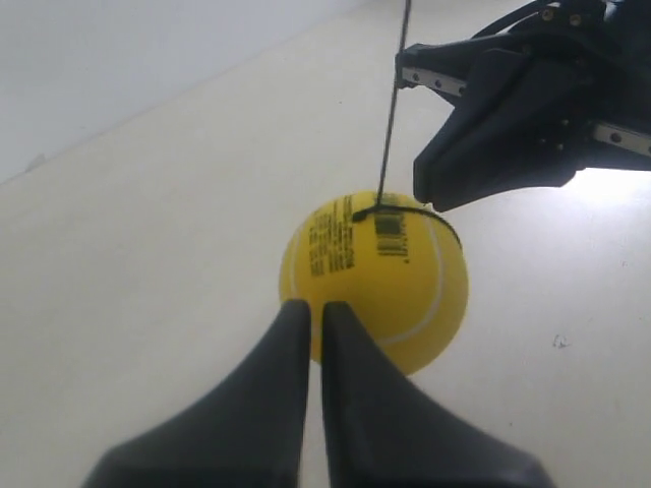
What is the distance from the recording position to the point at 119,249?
1.367 feet

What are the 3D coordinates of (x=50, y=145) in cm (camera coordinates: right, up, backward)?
(-28.4, 7.9, -52.6)

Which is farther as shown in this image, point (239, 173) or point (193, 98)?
point (193, 98)

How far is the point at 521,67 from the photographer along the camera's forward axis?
0.672 ft

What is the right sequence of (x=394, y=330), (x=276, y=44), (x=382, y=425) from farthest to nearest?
(x=276, y=44) → (x=394, y=330) → (x=382, y=425)

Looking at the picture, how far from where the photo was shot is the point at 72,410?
11.98 inches

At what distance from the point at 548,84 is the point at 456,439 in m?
0.17

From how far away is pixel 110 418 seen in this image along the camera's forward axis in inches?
11.81

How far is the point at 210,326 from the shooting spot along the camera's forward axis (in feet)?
1.16

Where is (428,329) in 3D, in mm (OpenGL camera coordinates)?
(31, -32, -150)

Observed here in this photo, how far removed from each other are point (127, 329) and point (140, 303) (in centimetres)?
2.5

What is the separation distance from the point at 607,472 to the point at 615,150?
183mm

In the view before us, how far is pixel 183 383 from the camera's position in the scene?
1.041 ft

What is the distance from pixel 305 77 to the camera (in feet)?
2.26

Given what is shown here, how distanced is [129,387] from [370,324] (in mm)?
229

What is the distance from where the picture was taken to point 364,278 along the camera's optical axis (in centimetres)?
14.8

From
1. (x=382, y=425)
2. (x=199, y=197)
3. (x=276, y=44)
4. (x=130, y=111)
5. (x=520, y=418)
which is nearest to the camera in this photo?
(x=382, y=425)

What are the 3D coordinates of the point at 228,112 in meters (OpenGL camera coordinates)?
(-0.116, 0.133, -0.611)

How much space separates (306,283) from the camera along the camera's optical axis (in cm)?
15.6

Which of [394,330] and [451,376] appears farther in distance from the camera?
[451,376]

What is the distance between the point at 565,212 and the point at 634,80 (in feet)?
0.92

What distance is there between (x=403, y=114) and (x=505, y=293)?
0.961 feet

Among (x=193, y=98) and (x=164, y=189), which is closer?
(x=164, y=189)
